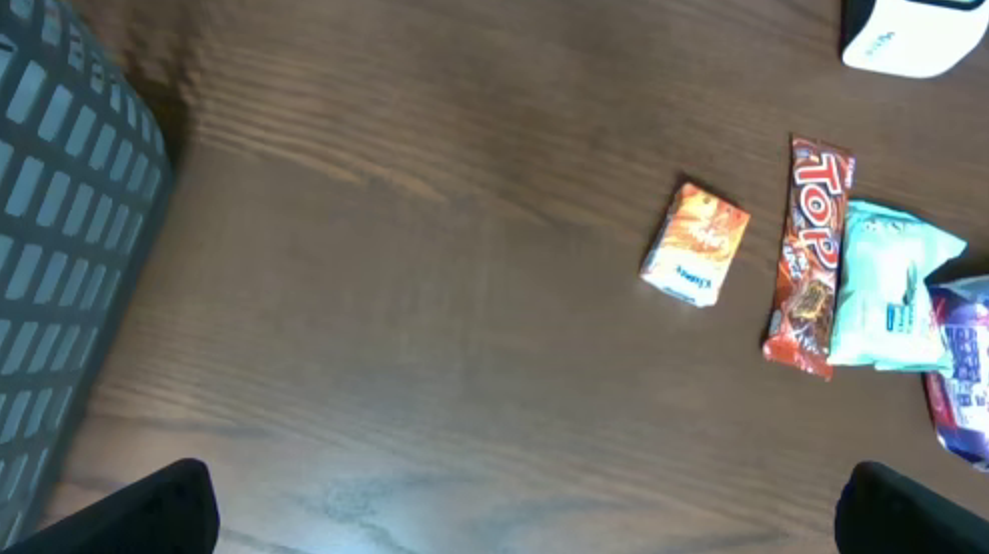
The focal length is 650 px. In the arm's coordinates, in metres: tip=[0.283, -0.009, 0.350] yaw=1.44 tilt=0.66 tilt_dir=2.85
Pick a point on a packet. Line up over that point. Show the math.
Packet: pixel (887, 335)
Where the gripper would land: (458, 415)
Offset right in the image ~ 0.294 m
Offset up in the image ~ 0.057 m
Image right, in the arm's axes = (cos(yaw), sin(yaw)) = (cos(1.44), sin(1.44)) = (0.130, 0.991)
Image up, in the arm's axes = (-sin(yaw), cos(yaw)) = (-0.991, 0.130)
Move = offset right * image right + offset up * image up = 0.294 * (0.130, 0.991) + 0.057 * (-0.991, 0.130) = (-0.018, 0.299) m
Goal = tip + move = (0.283, -0.009) + (-0.018, 0.299) = (0.265, 0.290) m
Length of the move = sqrt((-0.018)**2 + 0.299**2) = 0.300 m
Lined up before the move (within 0.02 m)? 0.300 >= 0.02, so no
